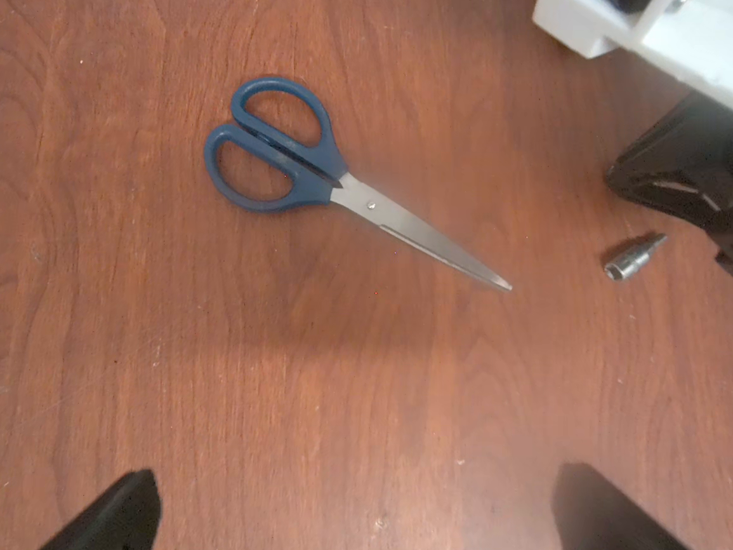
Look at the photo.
Prompt: Tell me if the tool tip is pointed at the silver socket at pixel (x=631, y=259) with no more than 2 inches of miss.
Response: no

